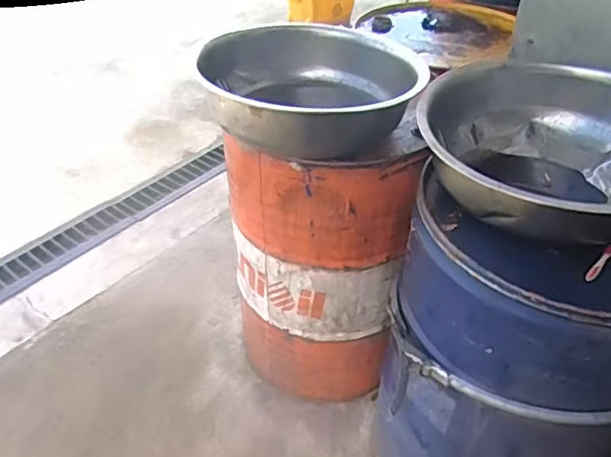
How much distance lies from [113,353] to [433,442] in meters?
1.071

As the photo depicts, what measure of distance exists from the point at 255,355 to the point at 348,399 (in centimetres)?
31.2

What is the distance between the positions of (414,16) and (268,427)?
1.358 m

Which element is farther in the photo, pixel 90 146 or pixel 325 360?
pixel 90 146

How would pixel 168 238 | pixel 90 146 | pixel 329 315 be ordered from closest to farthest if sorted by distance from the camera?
pixel 329 315
pixel 168 238
pixel 90 146

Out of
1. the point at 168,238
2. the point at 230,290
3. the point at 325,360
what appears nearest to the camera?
the point at 325,360

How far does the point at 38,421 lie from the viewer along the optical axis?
1598mm

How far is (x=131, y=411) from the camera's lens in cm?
165.2

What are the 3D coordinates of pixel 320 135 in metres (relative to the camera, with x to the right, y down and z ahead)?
(0.029, -0.183, 1.076)

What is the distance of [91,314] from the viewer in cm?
187.4

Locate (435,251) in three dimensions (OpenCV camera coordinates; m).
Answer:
(0.224, 0.040, 0.942)

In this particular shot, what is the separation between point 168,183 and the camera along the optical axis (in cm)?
243.5

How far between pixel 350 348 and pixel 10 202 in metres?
1.700

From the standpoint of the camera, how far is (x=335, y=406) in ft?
5.430

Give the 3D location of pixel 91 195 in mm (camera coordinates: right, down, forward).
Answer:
(-950, -148, 2431)

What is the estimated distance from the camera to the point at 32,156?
262.9cm

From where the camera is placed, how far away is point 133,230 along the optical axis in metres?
2.187

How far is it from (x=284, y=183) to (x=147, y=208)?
4.176 feet

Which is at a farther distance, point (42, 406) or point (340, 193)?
point (42, 406)

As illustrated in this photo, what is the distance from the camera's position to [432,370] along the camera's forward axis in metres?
1.034

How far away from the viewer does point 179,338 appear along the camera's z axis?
183.5cm

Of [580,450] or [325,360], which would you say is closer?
[580,450]

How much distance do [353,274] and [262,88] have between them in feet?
1.671
